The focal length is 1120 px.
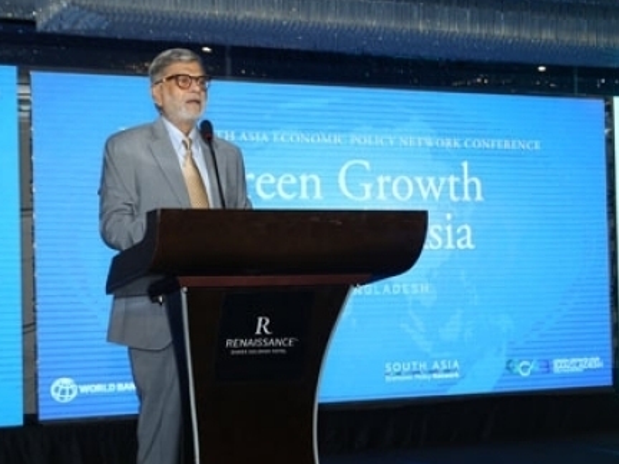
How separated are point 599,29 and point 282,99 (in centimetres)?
162

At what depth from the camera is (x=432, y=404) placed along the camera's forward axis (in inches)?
221

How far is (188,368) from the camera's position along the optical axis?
2.33 meters

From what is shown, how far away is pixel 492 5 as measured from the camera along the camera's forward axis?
5.27m

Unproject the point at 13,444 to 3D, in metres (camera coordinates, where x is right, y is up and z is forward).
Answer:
(-1.30, -0.93, 4.84)

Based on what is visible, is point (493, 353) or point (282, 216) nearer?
point (282, 216)

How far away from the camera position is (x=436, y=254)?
221 inches

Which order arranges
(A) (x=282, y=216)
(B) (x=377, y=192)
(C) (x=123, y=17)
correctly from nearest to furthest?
(A) (x=282, y=216), (C) (x=123, y=17), (B) (x=377, y=192)

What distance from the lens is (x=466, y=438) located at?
18.7 ft

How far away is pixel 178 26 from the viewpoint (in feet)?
15.8

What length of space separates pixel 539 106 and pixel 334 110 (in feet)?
3.88

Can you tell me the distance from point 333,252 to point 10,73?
3.00 metres

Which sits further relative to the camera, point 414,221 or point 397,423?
point 397,423

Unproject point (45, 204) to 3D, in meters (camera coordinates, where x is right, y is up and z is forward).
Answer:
(-1.17, 0.12, 4.87)

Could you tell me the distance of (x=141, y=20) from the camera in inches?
186

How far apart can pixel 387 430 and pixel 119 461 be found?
4.43ft

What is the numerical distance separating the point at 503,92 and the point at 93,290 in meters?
2.39

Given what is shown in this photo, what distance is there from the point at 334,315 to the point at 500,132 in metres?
3.55

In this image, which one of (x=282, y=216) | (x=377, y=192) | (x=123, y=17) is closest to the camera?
(x=282, y=216)

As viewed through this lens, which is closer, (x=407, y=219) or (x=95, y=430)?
(x=407, y=219)

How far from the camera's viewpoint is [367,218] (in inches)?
89.8

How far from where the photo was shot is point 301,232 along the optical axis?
7.33ft

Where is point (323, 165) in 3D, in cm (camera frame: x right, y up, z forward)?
(6, 32, 538)
